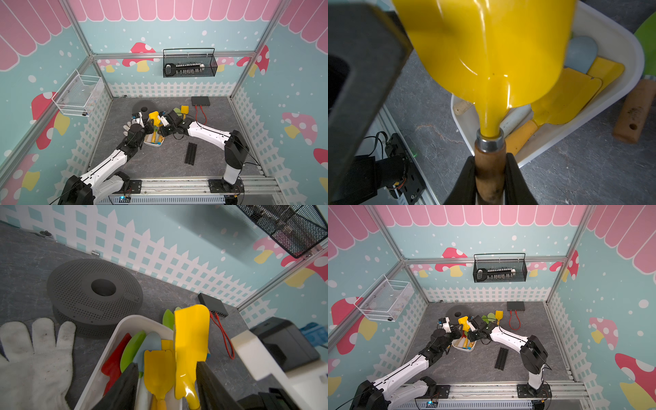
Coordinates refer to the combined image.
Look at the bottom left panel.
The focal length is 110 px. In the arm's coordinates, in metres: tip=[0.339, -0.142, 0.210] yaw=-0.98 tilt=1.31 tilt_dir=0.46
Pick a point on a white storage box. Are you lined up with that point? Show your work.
White storage box: pixel (128, 320)
Where the gripper would land, going straight down: (119, 404)
Offset right in the picture ≈ -0.030 m (measured parallel to the ground, though from here the point appears right of the landing spot)
Offset up in the picture ≈ 0.129 m
Picture right, in the arm's axes = (cos(yaw), sin(yaw)) = (cos(-0.98), sin(-0.98)) = (0.557, -0.830)
Picture up, in the arm's axes = (-sin(yaw), cos(yaw)) = (0.830, 0.557)
Move = offset right × picture right + offset up × picture up = -0.030 × (0.557, -0.830) + 0.129 × (0.830, 0.557) = (0.090, 0.097) m
Goal = tip + move = (0.339, -0.142) + (0.090, 0.097) = (0.429, -0.045) m
Length of the move = √(0.090² + 0.097²) = 0.132 m
Lined up (within 0.02 m)? 0.132 ≥ 0.02, so no
